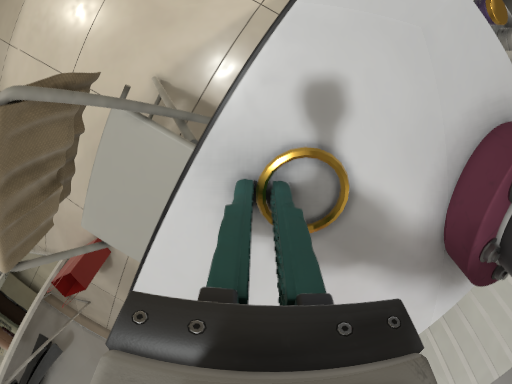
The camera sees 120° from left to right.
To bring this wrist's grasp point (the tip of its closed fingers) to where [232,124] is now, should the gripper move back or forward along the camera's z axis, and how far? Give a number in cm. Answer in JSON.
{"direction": "back", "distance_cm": 1.8}

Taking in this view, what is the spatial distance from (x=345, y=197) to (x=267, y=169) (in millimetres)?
59

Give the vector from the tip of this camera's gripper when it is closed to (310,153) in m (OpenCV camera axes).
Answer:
(0.030, -0.024, -0.017)

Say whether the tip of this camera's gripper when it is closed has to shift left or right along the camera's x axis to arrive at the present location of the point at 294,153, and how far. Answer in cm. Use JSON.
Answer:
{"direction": "right", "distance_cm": 2.0}

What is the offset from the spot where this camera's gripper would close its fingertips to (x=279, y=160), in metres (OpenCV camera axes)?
(0.011, -0.019, -0.015)

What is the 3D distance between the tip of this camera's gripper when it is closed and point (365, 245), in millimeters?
103

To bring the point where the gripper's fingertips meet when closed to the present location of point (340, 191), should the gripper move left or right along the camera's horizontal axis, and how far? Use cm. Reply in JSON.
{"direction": "right", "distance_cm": 5.5}

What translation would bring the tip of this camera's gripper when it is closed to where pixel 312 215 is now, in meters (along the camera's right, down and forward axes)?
(0.038, 0.018, 0.010)

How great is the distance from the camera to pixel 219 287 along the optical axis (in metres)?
0.077

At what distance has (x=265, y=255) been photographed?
195mm

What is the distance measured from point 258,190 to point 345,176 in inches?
2.36

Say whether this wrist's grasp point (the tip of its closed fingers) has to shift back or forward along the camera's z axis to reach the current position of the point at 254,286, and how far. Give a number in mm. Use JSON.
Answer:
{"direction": "forward", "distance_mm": 43}

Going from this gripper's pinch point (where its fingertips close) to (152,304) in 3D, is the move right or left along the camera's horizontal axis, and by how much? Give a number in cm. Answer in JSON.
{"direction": "left", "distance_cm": 3.2}

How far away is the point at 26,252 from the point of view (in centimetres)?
38.6

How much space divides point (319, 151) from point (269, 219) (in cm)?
5.9

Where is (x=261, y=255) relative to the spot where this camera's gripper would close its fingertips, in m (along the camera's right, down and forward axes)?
(0.000, 0.053, 0.027)

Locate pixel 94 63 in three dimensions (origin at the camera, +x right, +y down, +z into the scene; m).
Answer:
(-0.665, -0.529, 0.754)

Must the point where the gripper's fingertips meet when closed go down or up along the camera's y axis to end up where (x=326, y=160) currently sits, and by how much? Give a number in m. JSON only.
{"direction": "up", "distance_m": 0.020}

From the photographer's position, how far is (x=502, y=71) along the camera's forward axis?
117 mm

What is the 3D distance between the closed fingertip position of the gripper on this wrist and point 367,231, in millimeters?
95
